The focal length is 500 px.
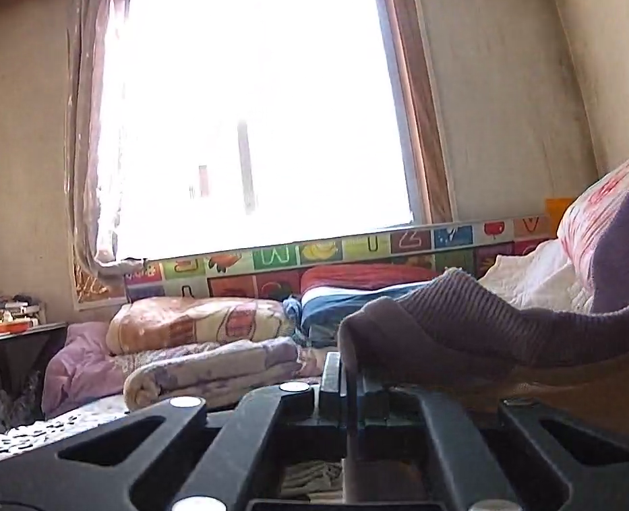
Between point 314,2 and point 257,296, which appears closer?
point 257,296

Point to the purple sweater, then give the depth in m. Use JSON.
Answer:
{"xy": [535, 333], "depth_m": 0.141}

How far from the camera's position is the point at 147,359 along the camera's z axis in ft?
4.697

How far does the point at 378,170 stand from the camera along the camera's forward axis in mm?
2077

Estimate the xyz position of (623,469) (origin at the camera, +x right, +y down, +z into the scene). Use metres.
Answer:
(0.046, 0.033, 0.061)

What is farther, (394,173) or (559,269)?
(394,173)

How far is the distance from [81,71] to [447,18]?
1.591 m

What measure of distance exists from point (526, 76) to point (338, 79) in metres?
0.843

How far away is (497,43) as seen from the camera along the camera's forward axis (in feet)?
6.553

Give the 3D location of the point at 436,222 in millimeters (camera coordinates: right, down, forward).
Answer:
(485, -130, 1961)

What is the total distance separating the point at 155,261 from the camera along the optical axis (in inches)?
72.50

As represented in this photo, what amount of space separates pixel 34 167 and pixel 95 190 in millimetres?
455

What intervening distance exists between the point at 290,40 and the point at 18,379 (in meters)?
1.883

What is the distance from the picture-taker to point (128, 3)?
1.958 metres

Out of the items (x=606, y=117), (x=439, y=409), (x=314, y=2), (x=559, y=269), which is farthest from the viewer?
(x=314, y=2)

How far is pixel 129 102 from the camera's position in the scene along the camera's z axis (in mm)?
1950

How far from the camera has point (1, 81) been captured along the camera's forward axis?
1953mm

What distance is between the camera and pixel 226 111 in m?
2.036
